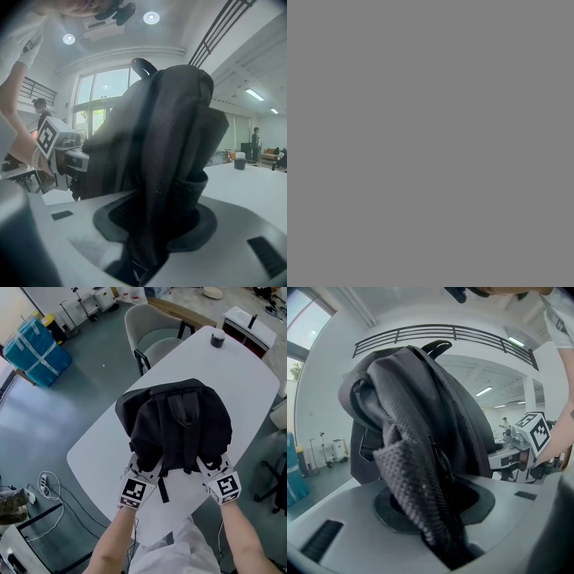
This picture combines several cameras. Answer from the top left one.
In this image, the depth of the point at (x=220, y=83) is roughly 148 centimetres.
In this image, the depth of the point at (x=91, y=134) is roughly 305 centimetres.
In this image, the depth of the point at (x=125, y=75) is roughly 287 centimetres.
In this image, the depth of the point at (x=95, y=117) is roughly 302 centimetres.
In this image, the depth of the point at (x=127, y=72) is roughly 286 centimetres.
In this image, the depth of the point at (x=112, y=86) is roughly 291 centimetres.
